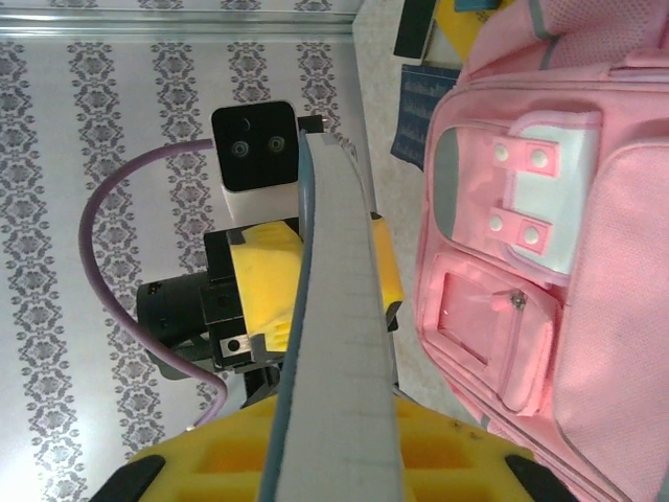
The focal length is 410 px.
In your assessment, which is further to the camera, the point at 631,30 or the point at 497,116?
the point at 497,116

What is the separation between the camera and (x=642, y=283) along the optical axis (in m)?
0.223

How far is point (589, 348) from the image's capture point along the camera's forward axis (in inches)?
10.22

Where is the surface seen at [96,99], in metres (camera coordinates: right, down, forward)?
(-0.420, -0.264, 0.707)

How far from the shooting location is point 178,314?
267 mm

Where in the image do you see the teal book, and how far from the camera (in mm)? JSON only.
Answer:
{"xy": [340, 303], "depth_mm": 67}

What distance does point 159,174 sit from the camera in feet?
2.419

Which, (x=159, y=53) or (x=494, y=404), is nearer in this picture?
(x=494, y=404)

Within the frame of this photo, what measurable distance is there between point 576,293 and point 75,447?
2.543 ft

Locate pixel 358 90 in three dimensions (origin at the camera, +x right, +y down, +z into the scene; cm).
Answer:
(4.3, -32.4, 82.3)

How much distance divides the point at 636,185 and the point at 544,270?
0.087 m

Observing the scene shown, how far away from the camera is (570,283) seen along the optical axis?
0.889ft

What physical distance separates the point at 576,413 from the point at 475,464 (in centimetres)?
27.9

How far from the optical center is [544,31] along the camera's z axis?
0.289 m

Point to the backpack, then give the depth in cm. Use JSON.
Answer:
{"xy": [554, 209], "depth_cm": 27.5}

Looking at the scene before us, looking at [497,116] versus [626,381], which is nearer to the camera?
[626,381]

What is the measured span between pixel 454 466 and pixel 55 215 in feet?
2.569

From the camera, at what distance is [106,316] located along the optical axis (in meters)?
0.688

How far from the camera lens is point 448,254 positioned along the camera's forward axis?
404 mm
